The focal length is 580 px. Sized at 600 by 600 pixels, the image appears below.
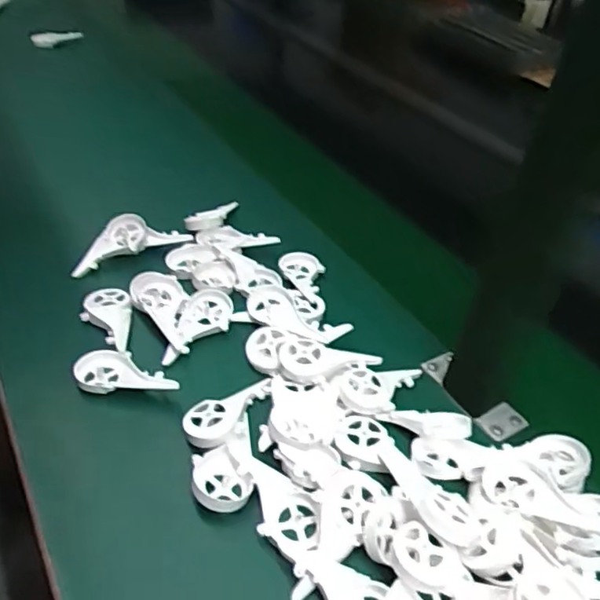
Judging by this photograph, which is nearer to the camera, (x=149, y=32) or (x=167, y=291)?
(x=167, y=291)

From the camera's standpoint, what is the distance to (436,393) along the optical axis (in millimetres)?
520

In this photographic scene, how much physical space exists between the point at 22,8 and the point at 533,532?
1.351 meters

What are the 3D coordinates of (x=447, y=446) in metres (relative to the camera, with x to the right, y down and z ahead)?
(0.120, 0.119, 0.470)

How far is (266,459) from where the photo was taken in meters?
0.443

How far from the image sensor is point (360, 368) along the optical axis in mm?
511

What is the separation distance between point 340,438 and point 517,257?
1.231m

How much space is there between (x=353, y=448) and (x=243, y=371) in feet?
0.412

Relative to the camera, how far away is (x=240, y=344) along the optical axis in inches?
21.53

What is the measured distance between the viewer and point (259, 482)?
429 millimetres

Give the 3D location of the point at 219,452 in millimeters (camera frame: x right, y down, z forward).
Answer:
(-62, 118, 444)

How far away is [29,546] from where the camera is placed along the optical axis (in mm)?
1049

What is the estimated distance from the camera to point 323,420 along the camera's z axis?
0.475 metres

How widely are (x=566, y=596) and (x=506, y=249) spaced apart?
128.8cm

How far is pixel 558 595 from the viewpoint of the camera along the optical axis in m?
0.357

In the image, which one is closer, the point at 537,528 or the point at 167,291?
the point at 537,528

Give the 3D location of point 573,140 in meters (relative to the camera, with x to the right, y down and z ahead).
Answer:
(0.587, -0.341, 1.237)

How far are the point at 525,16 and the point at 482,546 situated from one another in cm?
152.0

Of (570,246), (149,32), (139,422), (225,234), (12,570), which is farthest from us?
(570,246)

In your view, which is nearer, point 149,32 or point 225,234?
point 225,234

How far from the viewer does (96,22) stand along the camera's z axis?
1265mm

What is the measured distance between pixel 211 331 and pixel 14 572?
0.788 metres

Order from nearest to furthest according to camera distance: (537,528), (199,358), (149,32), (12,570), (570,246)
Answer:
(537,528) < (199,358) < (12,570) < (149,32) < (570,246)
